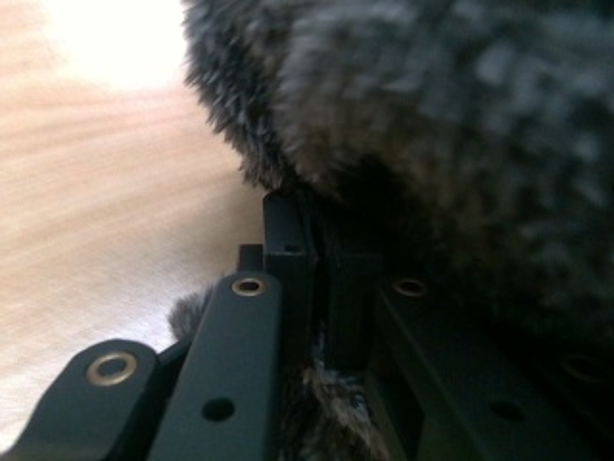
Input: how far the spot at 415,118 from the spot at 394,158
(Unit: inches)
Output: approximately 0.4 inches
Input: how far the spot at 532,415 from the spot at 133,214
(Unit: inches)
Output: approximately 5.0 inches
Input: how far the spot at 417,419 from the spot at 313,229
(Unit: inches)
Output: approximately 1.8 inches
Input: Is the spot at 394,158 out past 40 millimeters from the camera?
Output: yes
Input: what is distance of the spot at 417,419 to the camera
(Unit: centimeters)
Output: approximately 7.1 centimeters
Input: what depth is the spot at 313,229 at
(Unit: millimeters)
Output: approximately 99 millimeters
